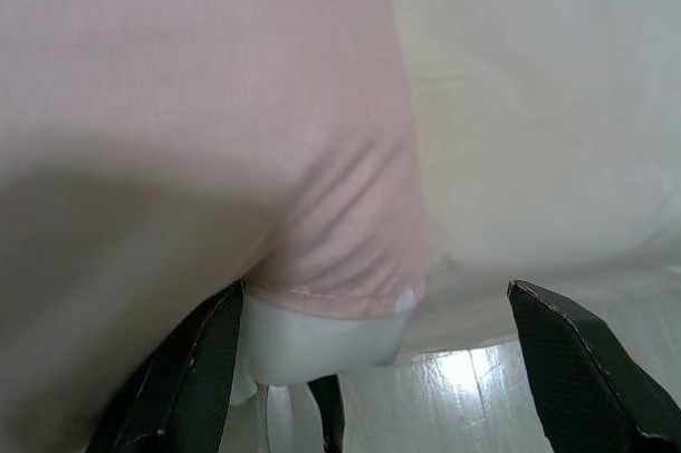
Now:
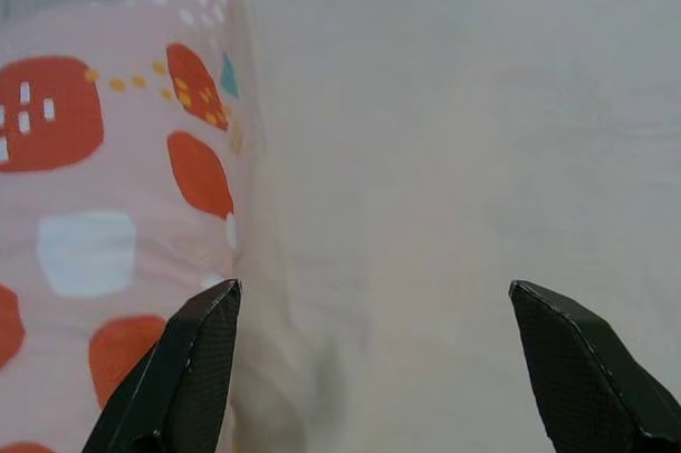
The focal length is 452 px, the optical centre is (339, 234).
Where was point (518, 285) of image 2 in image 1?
on the gripper
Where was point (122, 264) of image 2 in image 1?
out of view
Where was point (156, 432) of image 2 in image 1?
on the gripper
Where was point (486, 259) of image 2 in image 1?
out of view
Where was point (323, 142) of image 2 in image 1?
out of view
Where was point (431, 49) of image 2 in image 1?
out of view
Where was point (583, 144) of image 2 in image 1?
out of view
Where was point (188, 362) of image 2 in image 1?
on the gripper
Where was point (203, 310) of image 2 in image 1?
on the gripper
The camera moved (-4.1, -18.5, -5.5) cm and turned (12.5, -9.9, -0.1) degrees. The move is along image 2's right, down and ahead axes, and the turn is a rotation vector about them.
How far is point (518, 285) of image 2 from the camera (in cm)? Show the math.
In image 1: it moves with the camera, so can't triangulate
Depth by eye ≈ 11.0 cm
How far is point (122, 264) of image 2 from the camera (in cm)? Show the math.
In image 1: out of view, so can't triangulate
Depth by eye ≈ 24.8 cm
